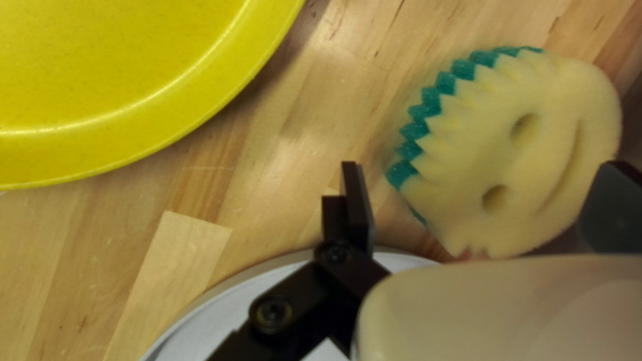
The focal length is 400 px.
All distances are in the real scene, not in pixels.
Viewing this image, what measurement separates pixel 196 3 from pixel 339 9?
5.9cm

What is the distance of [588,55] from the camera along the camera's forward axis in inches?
8.49

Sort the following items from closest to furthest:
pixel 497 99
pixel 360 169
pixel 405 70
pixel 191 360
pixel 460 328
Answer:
pixel 460 328
pixel 360 169
pixel 497 99
pixel 405 70
pixel 191 360

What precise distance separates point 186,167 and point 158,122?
0.106 feet

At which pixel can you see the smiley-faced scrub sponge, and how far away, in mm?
(516, 156), 183 mm

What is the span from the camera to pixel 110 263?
19.1cm

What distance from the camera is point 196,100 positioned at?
6.05 inches

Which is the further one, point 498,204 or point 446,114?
point 498,204

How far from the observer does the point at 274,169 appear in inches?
7.62

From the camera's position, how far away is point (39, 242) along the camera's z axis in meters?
0.178

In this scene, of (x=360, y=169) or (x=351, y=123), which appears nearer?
(x=360, y=169)

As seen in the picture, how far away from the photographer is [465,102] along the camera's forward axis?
17.0cm

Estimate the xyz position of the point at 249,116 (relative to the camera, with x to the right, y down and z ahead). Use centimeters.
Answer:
(-3.2, -2.9, 18.0)

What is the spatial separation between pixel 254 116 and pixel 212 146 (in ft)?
0.078

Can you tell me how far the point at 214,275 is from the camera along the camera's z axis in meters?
0.210

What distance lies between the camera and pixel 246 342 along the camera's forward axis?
0.292ft

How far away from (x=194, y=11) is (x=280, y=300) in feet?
0.384

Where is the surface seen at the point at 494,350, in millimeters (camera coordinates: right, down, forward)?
(28, 27, 64)
